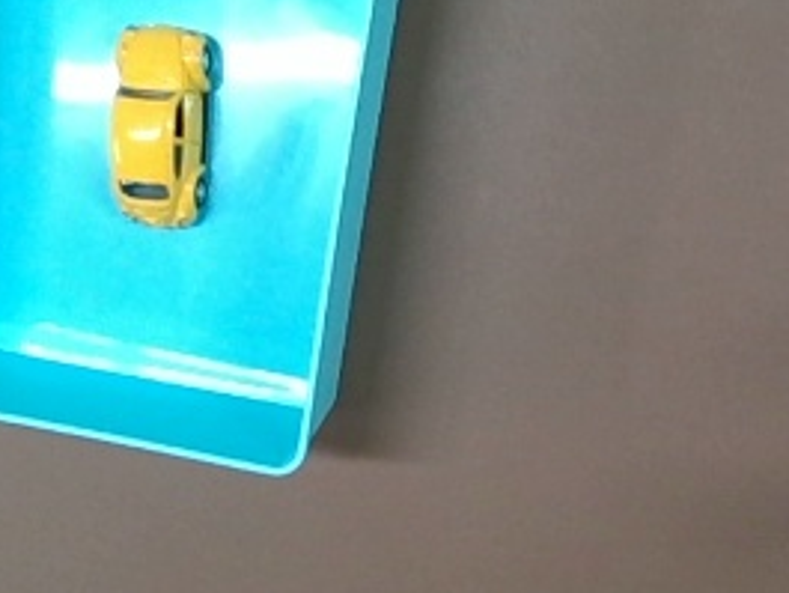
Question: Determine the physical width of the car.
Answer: Approx. 0.048 m

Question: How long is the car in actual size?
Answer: Approx. 0.104 m

